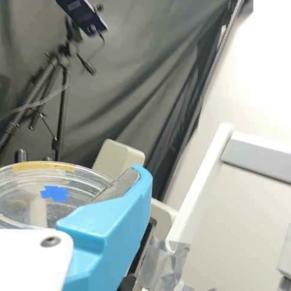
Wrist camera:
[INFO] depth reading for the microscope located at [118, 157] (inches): 17.3
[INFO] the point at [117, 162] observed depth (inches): 17.2
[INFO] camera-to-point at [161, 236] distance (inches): 14.6
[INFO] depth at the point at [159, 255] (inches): 13.4
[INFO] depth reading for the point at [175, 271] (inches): 13.4
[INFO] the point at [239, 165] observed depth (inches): 14.5
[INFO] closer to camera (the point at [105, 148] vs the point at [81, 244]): point at [81, 244]
